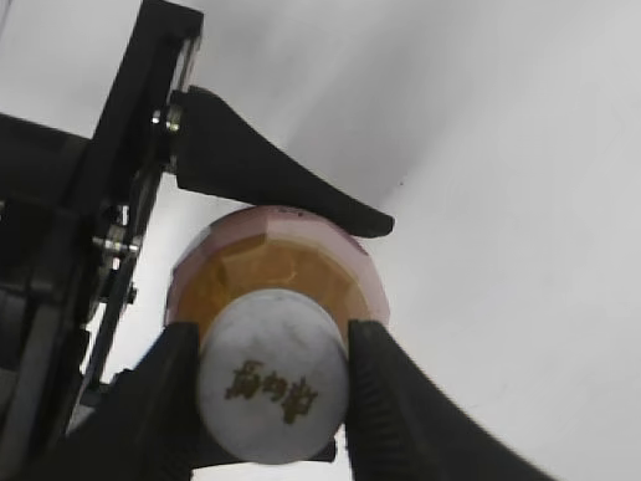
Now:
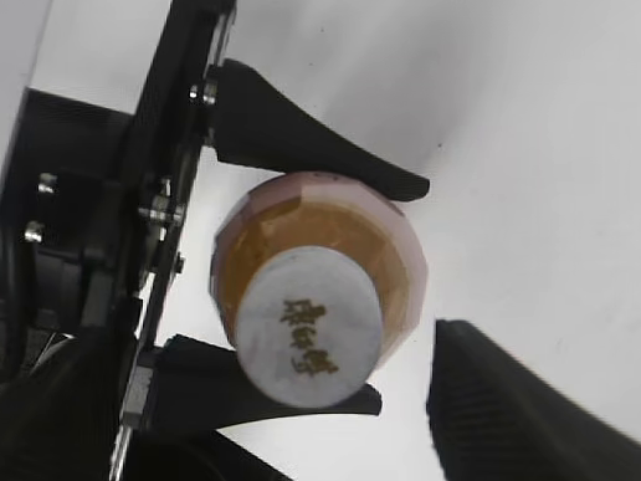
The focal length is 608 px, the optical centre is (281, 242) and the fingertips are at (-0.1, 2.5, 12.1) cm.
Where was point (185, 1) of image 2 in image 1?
[149, 26]
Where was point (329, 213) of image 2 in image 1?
[295, 252]
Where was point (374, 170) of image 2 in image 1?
[340, 206]
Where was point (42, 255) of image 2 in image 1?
out of view
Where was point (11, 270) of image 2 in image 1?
out of view
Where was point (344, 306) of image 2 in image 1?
[312, 357]
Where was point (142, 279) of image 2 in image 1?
[91, 310]
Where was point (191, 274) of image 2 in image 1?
[144, 301]
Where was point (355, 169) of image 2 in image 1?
[321, 204]
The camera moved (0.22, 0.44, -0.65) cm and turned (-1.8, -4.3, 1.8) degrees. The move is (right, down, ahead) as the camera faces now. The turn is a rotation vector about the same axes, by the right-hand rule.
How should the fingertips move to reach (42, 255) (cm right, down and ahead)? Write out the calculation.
Match in image 1: out of view, so can't triangulate
Depth by eye ≈ 15.4 cm
Right of the camera = (x - centre x) × depth / focal length = (42 - 281) × 15.4 / 608 = -6.1 cm
Down from the camera = (y - centre y) × depth / focal length = (255 - 242) × 15.4 / 608 = 0.3 cm
Offset = (right, down, depth) - fingertips = (-6.1, 0.3, 15.4) - (-0.1, 2.5, 12.1) = (-6.0, -2.2, 3.3) cm
Is that point where the fingertips would close? no
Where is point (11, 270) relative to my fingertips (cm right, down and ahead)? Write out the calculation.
Match in image 1: out of view, so can't triangulate
Depth by eye ≈ 15.6 cm
Right of the camera = (x - centre x) × depth / focal length = (11 - 281) × 15.6 / 608 = -6.9 cm
Down from the camera = (y - centre y) × depth / focal length = (270 - 242) × 15.6 / 608 = 0.7 cm
Offset = (right, down, depth) - fingertips = (-6.9, 0.7, 15.6) - (-0.1, 2.5, 12.1) = (-6.8, -1.8, 3.5) cm
Is that point where the fingertips would close? no
